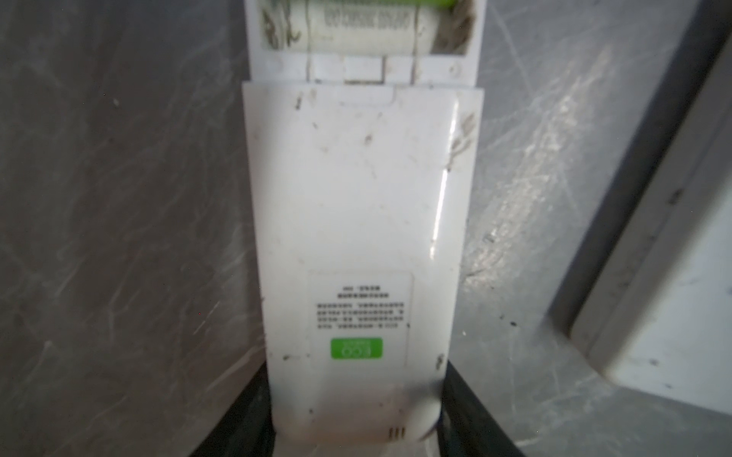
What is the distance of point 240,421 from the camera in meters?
0.06

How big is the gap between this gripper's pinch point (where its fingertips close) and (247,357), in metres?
0.04

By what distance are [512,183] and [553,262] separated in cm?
2.9

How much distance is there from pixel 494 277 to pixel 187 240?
10.4cm

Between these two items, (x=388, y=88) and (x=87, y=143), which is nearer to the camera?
(x=388, y=88)

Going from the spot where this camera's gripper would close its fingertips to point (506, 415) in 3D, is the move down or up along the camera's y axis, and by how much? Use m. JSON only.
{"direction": "down", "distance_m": 0.019}

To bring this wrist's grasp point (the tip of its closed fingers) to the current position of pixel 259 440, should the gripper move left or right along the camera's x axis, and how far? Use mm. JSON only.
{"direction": "left", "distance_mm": 28}

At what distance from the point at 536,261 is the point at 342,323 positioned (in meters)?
0.06

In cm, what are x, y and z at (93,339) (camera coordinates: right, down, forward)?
(-10.6, 4.4, 10.3)

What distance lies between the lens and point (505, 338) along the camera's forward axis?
9.0cm

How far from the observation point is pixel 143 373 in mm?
106

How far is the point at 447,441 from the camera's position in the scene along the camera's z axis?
0.08 m

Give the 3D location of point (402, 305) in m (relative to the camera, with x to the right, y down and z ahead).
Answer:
(0.012, 0.021, 0.070)

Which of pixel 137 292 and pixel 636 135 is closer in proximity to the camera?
pixel 636 135

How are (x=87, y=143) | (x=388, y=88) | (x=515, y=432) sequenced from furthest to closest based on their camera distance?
1. (x=515, y=432)
2. (x=87, y=143)
3. (x=388, y=88)

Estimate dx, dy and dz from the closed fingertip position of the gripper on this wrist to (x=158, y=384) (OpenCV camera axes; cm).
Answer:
(-8.2, 1.2, 1.3)

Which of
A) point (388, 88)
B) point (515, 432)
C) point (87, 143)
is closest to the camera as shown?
point (388, 88)

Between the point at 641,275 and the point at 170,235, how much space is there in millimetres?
144

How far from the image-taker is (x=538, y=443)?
0.10 metres

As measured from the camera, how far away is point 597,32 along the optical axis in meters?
0.07

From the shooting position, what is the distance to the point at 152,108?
0.08 m

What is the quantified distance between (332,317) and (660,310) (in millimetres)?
87

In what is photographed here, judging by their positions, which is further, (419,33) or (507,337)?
(507,337)

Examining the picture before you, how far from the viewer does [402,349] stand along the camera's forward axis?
2.88 inches

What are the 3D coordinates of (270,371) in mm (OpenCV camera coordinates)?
(-26, 41, 76)

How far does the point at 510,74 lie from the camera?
0.07 meters

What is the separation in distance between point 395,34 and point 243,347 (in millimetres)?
110
